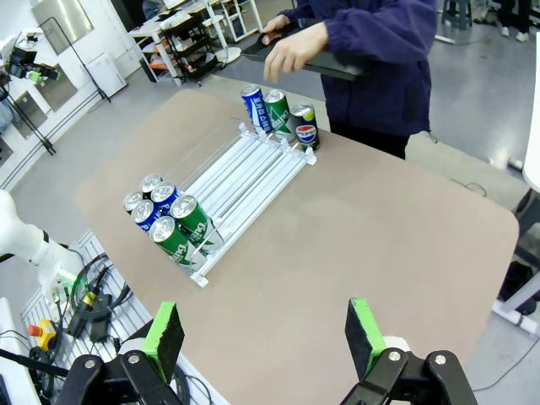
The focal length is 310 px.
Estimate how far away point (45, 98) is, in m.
3.21
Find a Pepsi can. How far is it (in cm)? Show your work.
Location: (302, 111)
Edge pixels: (295, 129), (316, 124)
Apparent span = √((316 − 295)² + (129 − 124)²) = 22 px
Actual span ≈ 4.7 cm
Distance from the camera = focal length × actual span / apparent span = 310 × 4.7 / 22 = 66.2 cm
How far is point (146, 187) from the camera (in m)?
0.61
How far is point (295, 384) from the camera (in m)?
0.44
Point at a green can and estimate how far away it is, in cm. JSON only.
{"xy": [276, 103], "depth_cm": 66.3}
